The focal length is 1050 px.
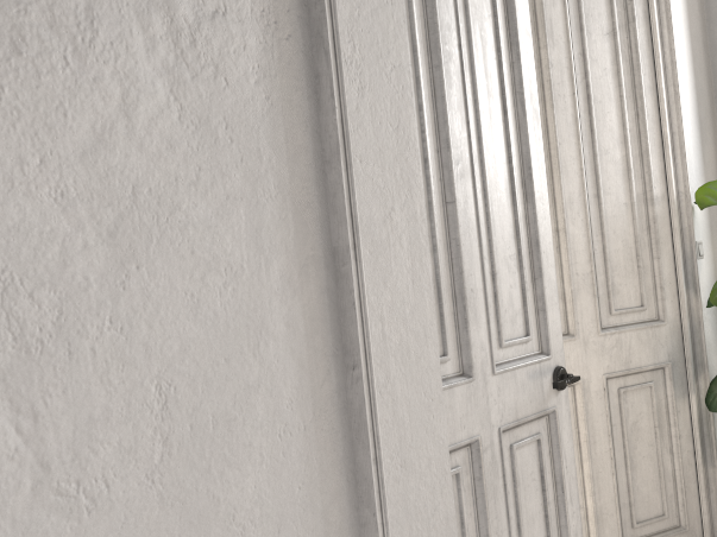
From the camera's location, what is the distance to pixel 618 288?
4.18 meters

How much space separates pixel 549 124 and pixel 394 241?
1562mm

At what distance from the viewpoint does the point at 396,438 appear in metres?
2.64

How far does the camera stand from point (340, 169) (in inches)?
97.4

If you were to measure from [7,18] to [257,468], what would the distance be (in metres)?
1.01

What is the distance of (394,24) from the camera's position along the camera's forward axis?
9.14 feet

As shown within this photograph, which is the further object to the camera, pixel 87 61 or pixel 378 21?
pixel 378 21

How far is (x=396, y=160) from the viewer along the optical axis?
108 inches

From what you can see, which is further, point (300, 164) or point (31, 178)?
point (300, 164)

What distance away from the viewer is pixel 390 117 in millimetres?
2738

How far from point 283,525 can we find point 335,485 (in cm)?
19

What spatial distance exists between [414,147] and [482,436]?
85cm

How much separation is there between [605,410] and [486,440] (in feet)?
4.01

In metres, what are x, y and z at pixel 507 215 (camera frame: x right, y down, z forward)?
(0.47, -0.17, 3.27)

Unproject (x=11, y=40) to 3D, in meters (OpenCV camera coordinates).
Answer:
(-0.59, -0.39, 1.85)

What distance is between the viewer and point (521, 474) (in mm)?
3208

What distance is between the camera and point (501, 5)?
3357mm

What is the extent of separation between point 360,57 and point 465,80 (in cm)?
53

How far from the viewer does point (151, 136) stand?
208 centimetres

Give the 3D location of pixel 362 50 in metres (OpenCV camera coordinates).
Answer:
(0.01, -0.55, 2.66)

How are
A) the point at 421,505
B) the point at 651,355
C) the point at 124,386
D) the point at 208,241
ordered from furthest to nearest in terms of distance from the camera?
the point at 651,355 > the point at 421,505 > the point at 208,241 > the point at 124,386

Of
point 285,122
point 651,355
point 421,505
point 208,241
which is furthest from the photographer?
point 651,355

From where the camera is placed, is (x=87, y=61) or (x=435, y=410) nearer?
(x=87, y=61)
